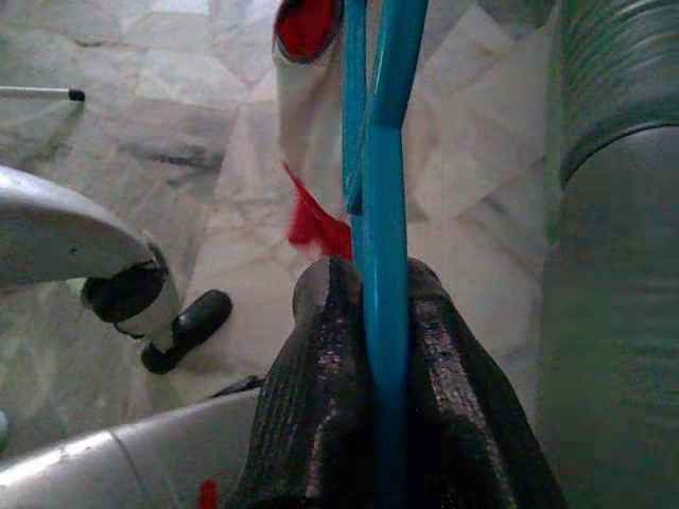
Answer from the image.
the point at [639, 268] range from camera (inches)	13.2
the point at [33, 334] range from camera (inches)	31.2
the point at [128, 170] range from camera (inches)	34.6
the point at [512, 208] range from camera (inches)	30.2
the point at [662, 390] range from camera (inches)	11.7
